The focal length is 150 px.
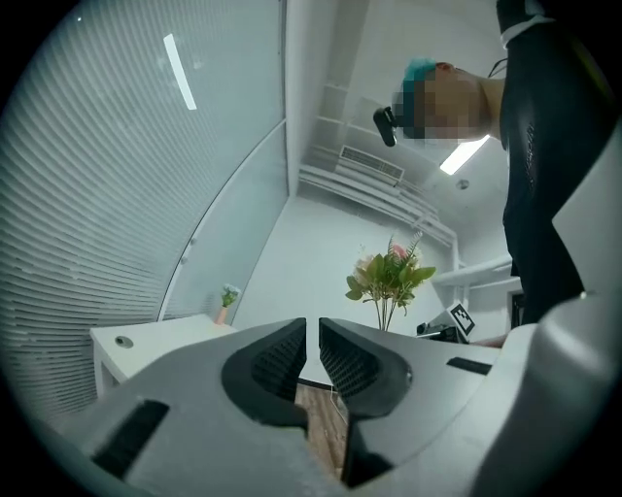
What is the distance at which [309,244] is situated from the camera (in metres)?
1.960

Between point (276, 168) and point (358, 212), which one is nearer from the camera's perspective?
point (276, 168)

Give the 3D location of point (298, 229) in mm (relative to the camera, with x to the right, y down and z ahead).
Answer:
(-178, -257, 2011)

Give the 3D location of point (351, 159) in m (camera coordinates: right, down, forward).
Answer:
(0.519, -1.162, 1.719)

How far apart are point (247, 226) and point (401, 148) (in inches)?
86.49

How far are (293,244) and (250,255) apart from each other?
0.611 meters

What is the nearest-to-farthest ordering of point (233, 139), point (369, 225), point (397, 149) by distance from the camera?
1. point (233, 139)
2. point (397, 149)
3. point (369, 225)

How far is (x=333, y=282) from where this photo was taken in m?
1.837

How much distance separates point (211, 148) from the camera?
0.525 meters

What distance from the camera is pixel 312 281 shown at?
70.70 inches

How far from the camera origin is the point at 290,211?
209.5 centimetres

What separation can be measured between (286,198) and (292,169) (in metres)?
0.440

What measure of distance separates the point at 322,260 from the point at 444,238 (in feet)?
7.302

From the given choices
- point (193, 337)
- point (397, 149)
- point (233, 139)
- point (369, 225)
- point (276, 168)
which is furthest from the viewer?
point (369, 225)

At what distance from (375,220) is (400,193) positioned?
603 mm

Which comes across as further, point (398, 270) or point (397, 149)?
point (397, 149)

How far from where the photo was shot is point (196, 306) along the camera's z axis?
78.4cm

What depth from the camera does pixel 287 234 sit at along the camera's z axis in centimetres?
194.5

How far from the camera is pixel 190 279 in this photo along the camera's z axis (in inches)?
27.00

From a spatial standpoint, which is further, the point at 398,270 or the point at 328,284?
the point at 328,284

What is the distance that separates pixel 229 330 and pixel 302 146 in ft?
6.808

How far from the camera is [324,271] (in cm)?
186.7

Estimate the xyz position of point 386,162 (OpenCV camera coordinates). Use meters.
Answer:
(0.972, -1.118, 1.634)
